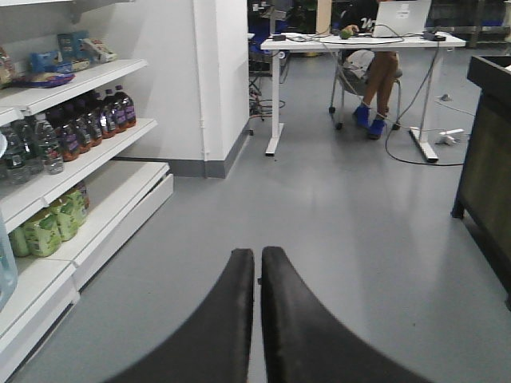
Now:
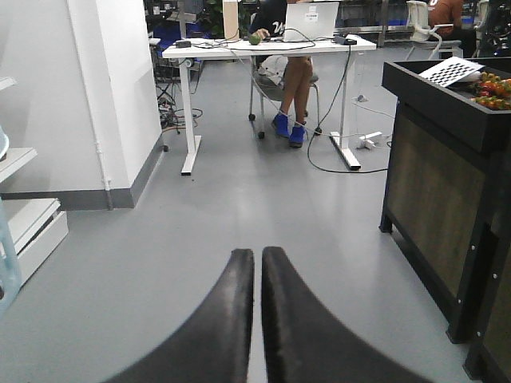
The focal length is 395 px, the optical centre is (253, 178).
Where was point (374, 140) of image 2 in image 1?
[455, 136]
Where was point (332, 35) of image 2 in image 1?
[422, 32]
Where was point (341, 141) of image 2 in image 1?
[420, 135]
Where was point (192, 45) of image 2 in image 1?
[286, 38]
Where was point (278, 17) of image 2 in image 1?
[367, 14]
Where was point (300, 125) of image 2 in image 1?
[382, 117]
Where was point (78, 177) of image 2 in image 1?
[183, 148]
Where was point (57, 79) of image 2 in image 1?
[175, 63]
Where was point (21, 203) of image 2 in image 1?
[140, 164]
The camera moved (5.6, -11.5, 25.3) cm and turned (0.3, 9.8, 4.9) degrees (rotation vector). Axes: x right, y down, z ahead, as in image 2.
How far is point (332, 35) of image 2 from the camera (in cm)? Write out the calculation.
In image 1: (422, 32)
Lens distortion: small
Without the rotation = (422, 32) rotated by (-0.3, -9.8, -4.9) degrees = (335, 32)
Disparity in x = 335 − 332 = 3 px, too small to triangulate
Depth by eye ≈ 246.5 cm
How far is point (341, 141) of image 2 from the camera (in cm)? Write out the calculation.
In image 1: (420, 135)
Lens distortion: small
Without the rotation = (420, 135) rotated by (-0.3, -9.8, -4.9) degrees = (341, 129)
Disparity in y = 129 − 141 = -12 px
Pixels from centre = 129 − 178 = -49 px
Depth = (focal length × move down − pixels from centre × move ahead) ÷ disparity = (395 × (-11.5) − (-49) × 25.3) ÷ (-12) = (-4542.5 − (-1239.7)) ÷ (-12) = -3302.8 ÷ (-12) = 275.2 cm
